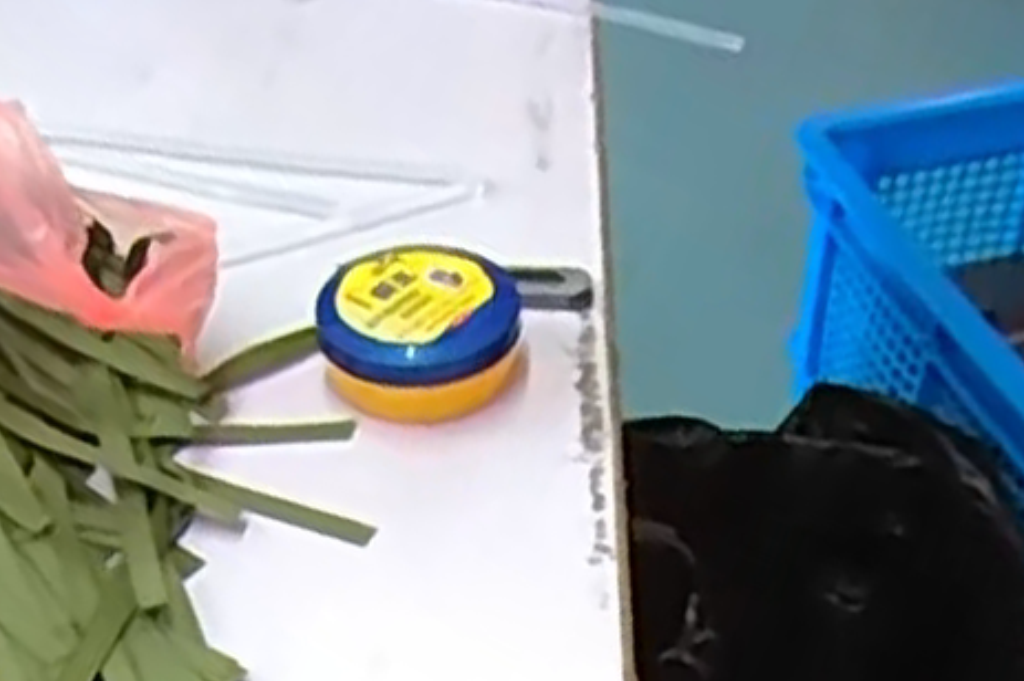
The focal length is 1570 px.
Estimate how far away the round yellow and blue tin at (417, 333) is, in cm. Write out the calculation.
Edge pixels: (315, 330), (522, 330)
Real span: about 7.6 cm
Apparent span = 522 - 315 = 207 px
Depth = focal length * real span / apparent span = 1570 * 7.6 / 207 = 57.6 cm
